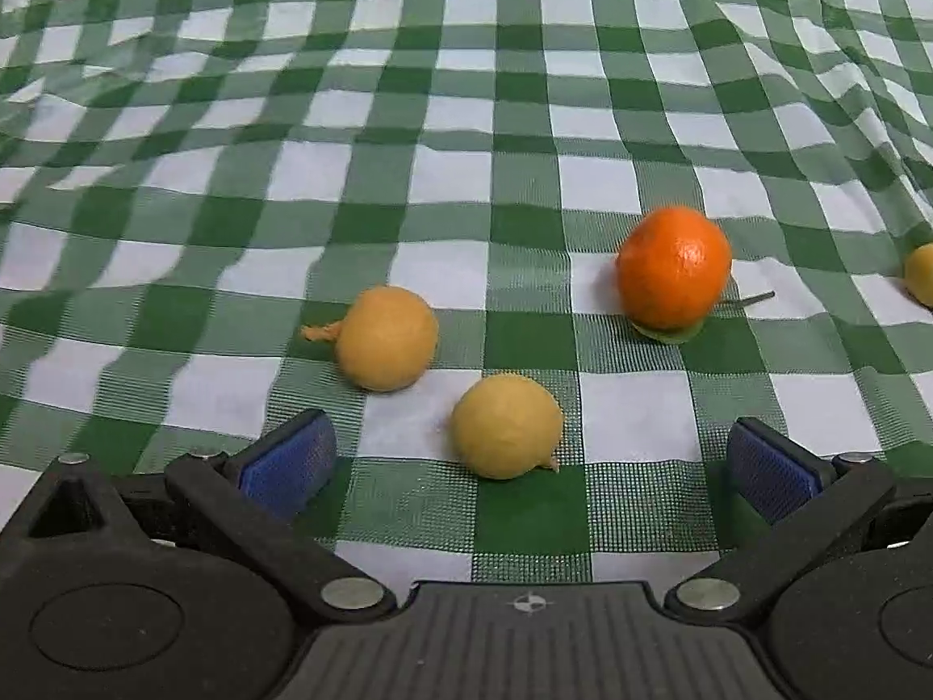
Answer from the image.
1. If the photo were read like a map with north at the top, which of the pale yellow round fruit near (507,437) or the orange mandarin near (674,266) would be further north?
The orange mandarin
2. Someone behind the camera has a finger on the stemmed yellow fruit near (387,338). Should I tell them to slide it right or left to reach the orange mandarin near (674,266)?
Right
3. In the camera view, does sliding the orange mandarin near (674,266) away from the pale yellow round fruit near (507,437) mean moving it left or right?
Right
